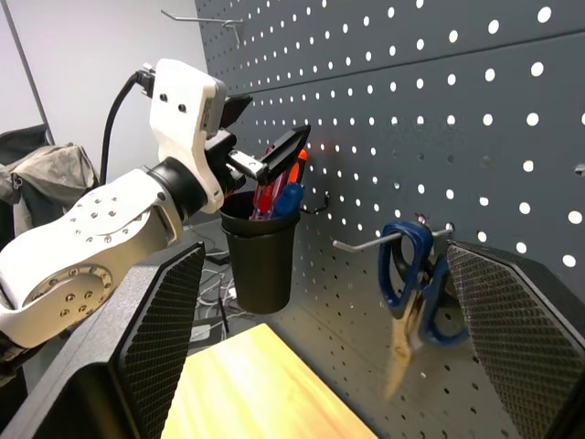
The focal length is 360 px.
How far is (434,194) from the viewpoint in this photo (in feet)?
0.75

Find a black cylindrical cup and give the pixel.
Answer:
(260, 252)

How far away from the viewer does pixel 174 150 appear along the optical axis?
9.95 inches

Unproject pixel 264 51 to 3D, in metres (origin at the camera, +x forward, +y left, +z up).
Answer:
(0.384, 0.024, 0.182)

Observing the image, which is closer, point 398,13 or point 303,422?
point 398,13

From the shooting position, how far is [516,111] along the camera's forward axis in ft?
0.57

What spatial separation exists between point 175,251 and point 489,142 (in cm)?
17.5

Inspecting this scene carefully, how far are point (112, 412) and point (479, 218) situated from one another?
0.672 feet

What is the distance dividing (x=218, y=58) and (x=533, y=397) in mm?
536

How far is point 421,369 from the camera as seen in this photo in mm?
290

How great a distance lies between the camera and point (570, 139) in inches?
6.21

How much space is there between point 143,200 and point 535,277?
217mm

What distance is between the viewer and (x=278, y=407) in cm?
46.0

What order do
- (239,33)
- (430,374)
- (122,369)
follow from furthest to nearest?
(239,33), (430,374), (122,369)

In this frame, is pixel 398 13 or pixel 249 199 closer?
pixel 398 13

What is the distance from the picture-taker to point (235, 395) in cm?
49.3

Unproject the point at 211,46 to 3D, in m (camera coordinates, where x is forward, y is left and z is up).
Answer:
(0.522, 0.111, 0.256)

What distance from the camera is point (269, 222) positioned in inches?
12.18
